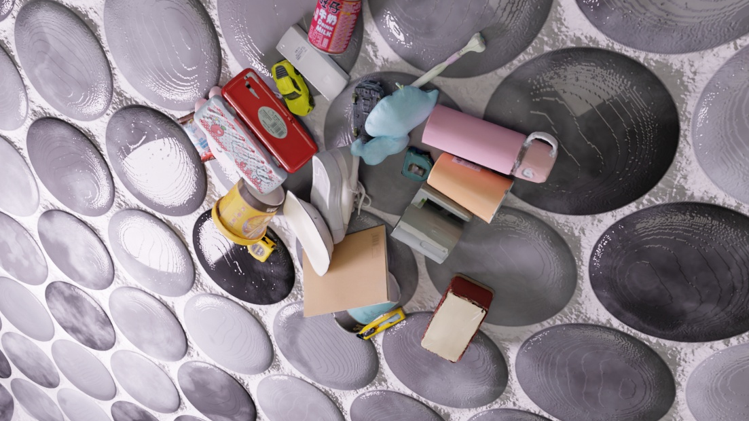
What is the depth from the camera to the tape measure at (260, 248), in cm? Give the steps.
Edges: (269, 237), (253, 257)
Physical size across the line of sight ≈ 5.4 cm
Size in the image = √((269 - 253)² + (257 - 237)²) = 26 px
Focal length ≈ 620 px
Depth = focal length × physical size / size in the image = 620 × 5.4 / 26 = 128.8 cm
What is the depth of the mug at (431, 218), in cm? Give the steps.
Edges: (448, 197), (413, 249)
Physical size across the line of sight ≈ 10.8 cm
Size in the image = √((448 - 413)² + (249 - 197)²) = 63 px
Depth = focal length × physical size / size in the image = 620 × 10.8 / 63 = 106.3 cm
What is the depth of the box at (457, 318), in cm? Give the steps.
Edges: (478, 282), (438, 356)
Physical size across the line of sight ≈ 15.9 cm
Size in the image = √((478 - 438)² + (356 - 282)²) = 84 px
Depth = focal length × physical size / size in the image = 620 × 15.9 / 84 = 117.4 cm
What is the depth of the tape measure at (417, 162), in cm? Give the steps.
Edges: (422, 150), (412, 180)
Physical size across the line of sight ≈ 5.4 cm
Size in the image = √((422 - 412)² + (180 - 150)²) = 32 px
Depth = focal length × physical size / size in the image = 620 × 5.4 / 32 = 104.6 cm
